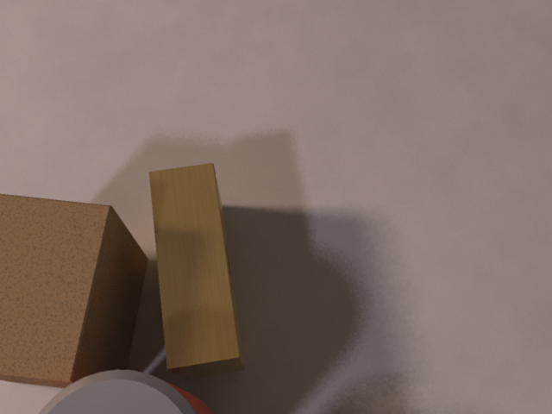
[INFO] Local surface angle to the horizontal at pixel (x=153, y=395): 0 deg
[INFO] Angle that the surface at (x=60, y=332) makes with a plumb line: 90 deg
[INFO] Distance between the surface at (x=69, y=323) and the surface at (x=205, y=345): 6.4 cm
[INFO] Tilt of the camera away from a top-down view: 21 deg
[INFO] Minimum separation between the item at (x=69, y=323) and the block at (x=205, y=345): 1.5 cm
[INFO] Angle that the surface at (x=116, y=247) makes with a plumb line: 0 deg
